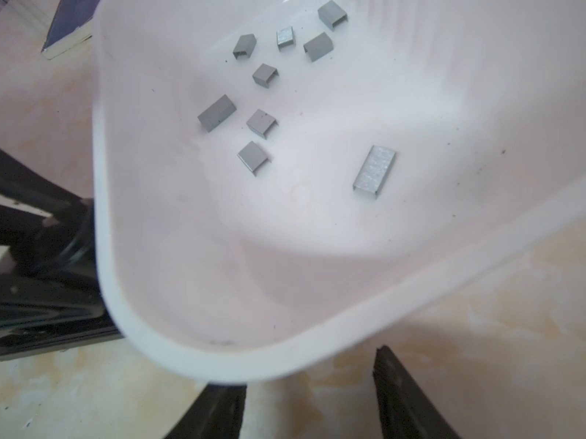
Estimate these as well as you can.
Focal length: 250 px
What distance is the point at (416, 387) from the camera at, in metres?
The depth is 0.069 m.
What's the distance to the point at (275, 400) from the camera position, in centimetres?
I'd estimate 10.6 cm.
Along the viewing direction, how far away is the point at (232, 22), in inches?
It's about 8.1 in away.
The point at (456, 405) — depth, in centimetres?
Somewhere near 8.6 cm.
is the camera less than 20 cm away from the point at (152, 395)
Yes
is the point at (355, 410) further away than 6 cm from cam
Yes
